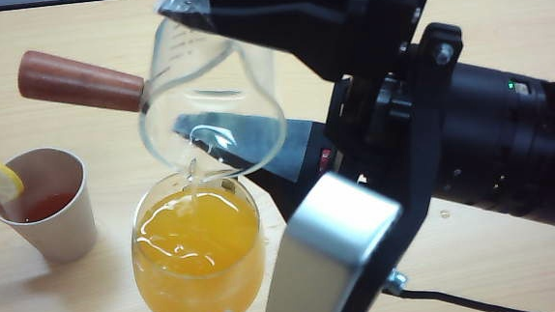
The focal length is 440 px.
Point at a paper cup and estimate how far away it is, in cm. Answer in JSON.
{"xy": [48, 206], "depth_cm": 41.3}
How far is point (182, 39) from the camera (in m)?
0.169
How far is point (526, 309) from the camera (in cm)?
41.6
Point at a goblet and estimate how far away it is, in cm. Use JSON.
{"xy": [194, 257], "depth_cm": 22.6}
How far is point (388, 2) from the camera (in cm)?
12.9
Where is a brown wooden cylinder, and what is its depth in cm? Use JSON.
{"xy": [81, 82], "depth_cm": 17.1}
